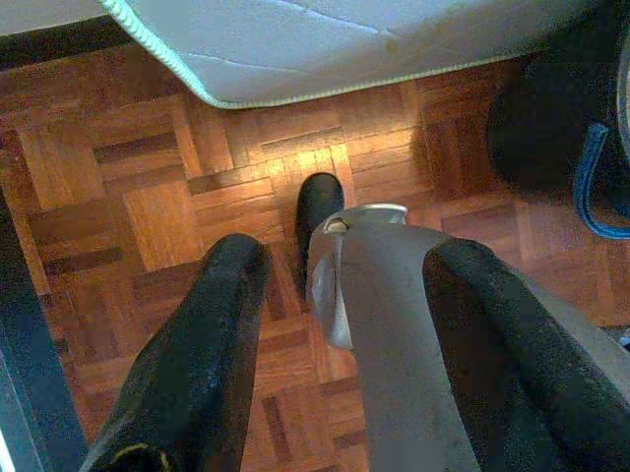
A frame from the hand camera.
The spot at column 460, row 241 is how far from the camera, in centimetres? Close to 9.7 cm.
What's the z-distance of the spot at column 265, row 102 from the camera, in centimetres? 56.8 cm, roughly.
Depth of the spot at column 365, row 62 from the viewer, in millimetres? Maybe 457 mm.
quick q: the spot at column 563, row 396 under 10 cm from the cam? yes
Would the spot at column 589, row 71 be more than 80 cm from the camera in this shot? no
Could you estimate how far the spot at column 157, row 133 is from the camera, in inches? 23.3 in from the camera.
